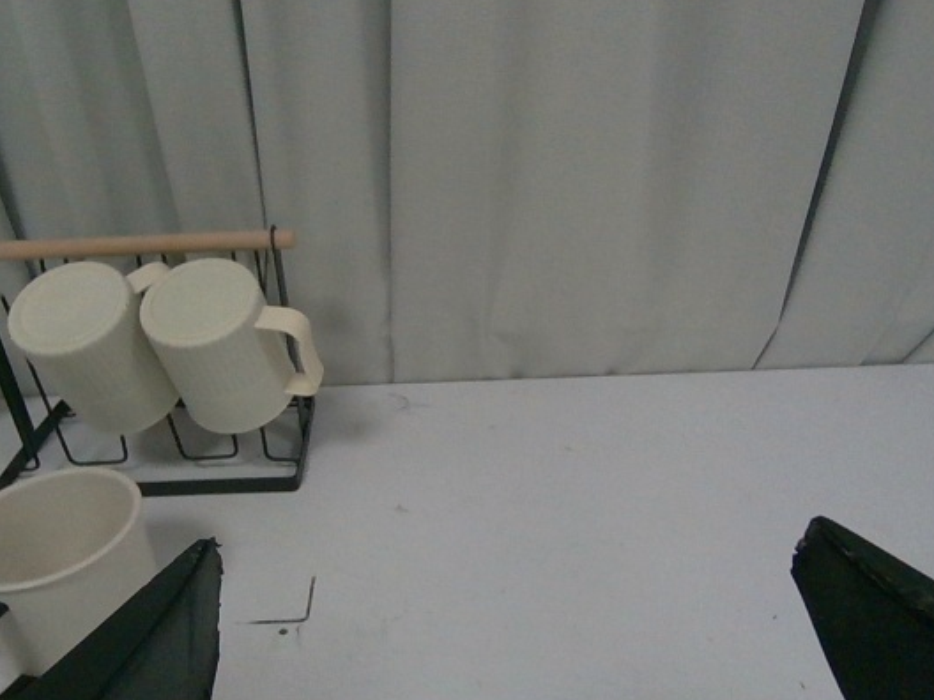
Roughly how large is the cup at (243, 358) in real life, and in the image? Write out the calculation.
True span ≈ 11.7 cm
Opposite edges: (189, 262), (276, 416)
Span in pixels = √((276 - 189)² + (416 - 262)²) = 177 px
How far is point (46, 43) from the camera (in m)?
0.456
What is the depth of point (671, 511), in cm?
49.2
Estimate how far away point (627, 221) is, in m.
0.553
